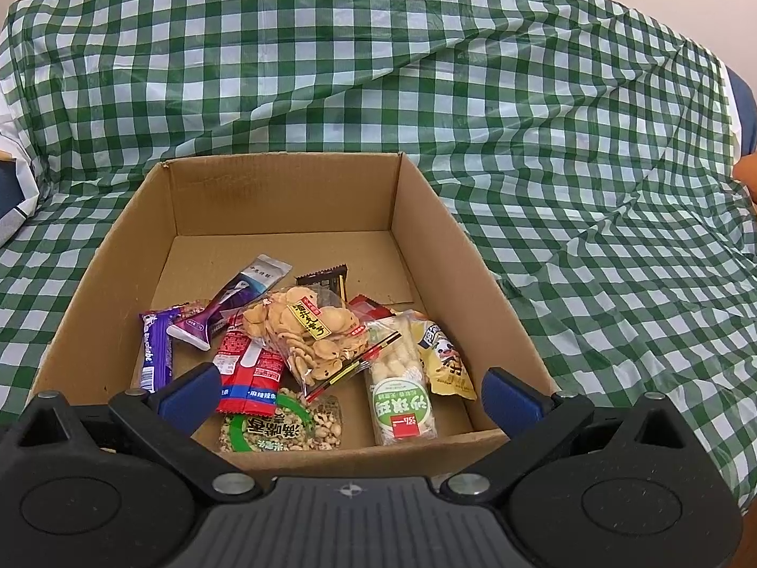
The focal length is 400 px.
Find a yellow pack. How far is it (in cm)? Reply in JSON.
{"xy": [444, 365], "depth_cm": 28.1}
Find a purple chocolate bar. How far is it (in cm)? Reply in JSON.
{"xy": [155, 350], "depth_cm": 28.2}
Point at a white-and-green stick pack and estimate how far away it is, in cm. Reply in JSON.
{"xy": [402, 396], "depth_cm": 26.4}
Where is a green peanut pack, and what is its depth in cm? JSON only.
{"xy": [280, 430], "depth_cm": 24.2}
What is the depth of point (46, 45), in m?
0.448
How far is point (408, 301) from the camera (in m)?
0.391
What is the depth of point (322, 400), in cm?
26.4
